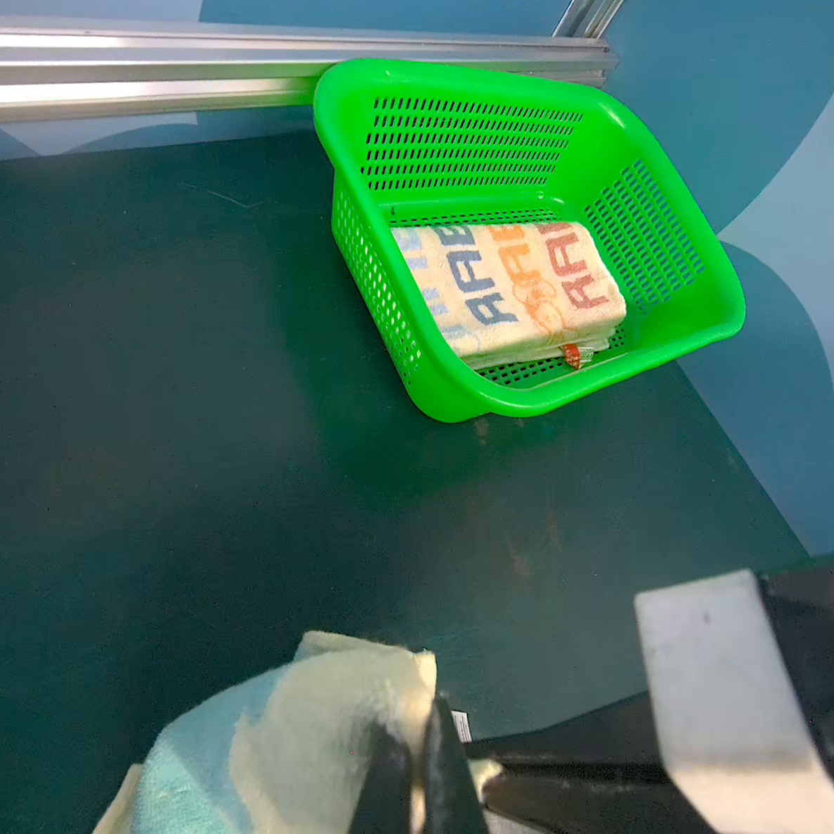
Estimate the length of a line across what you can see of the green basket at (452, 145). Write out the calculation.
Actual size: about 25.5 cm
Edges: (457, 67), (591, 391)
Apparent size = sqrt((591 - 457)^2 + (391 - 67)^2) = 351 px
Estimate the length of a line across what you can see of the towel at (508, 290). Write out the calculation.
Actual size: about 13.0 cm
Edges: (507, 225), (511, 363)
Apparent size = sqrt((511 - 507)^2 + (363 - 225)^2) = 138 px
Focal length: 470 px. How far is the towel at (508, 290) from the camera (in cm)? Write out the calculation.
Depth = focal length * actual size / apparent size = 470 * 13.0 / 138 = 44.3 cm
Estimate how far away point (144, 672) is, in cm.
24.1
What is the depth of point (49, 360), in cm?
27.1
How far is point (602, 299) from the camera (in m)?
0.46
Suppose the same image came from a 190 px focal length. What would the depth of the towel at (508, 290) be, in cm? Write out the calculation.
Depth = focal length * actual size / apparent size = 190 * 13.0 / 138 = 17.9 cm
